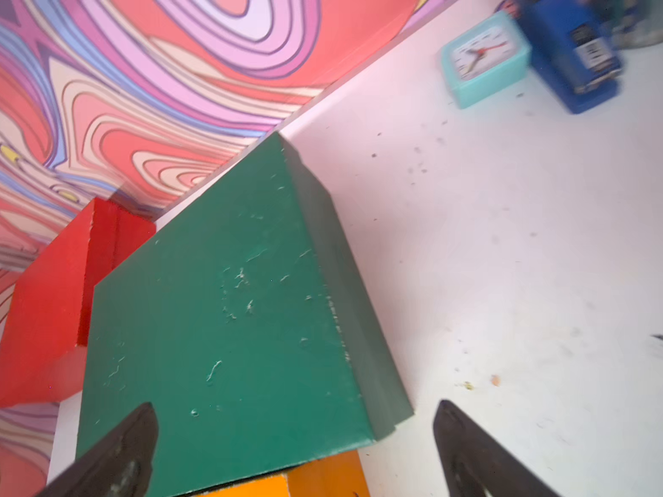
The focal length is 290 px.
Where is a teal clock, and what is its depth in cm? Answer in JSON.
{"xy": [485, 59], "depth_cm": 28.1}
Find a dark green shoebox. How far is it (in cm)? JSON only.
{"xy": [236, 332], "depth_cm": 23.3}
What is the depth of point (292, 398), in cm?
18.8
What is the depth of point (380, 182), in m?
0.34
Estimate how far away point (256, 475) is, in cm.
18.6
